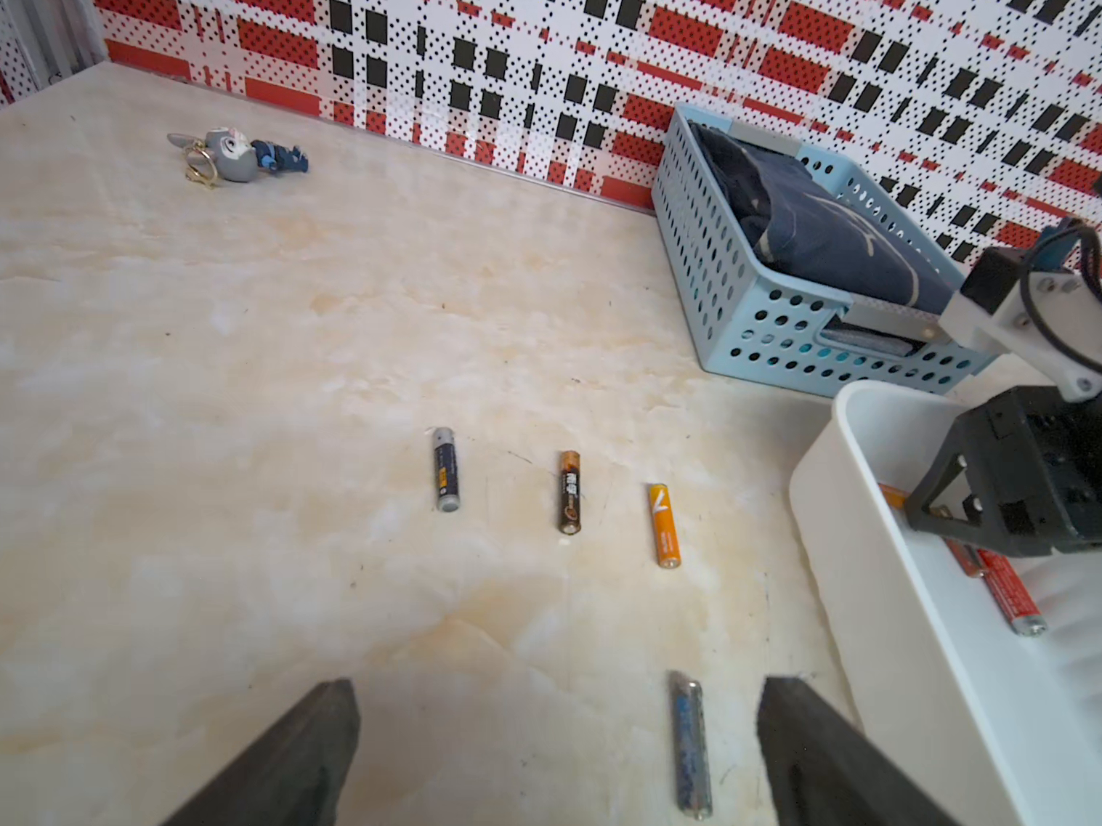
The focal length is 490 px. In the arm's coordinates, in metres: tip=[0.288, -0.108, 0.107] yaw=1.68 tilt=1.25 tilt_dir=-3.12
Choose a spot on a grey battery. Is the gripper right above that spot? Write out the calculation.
Grey battery: at (689, 744)
Where the gripper would land: (477, 804)
Error right in the picture ≈ 0.079 m
Error up in the picture ≈ 0.020 m
Picture right, in the arm's axes = (cos(yaw), sin(yaw)) = (cos(1.68), sin(1.68)) = (-0.109, 0.994)
Picture up, in the arm's axes = (-sin(yaw), cos(yaw)) = (-0.994, -0.109)
Move = error right × picture right + error up × picture up = 0.079 × (-0.109, 0.994) + 0.020 × (-0.994, -0.109) = (-0.028, 0.076) m
New position = tip + move = (0.288, -0.108) + (-0.028, 0.076) = (0.260, -0.032) m
Length of the move = √((-0.028)² + 0.076²) = 0.081 m
Lined up (within 0.02 m)? 0.081 ≥ 0.02, so no
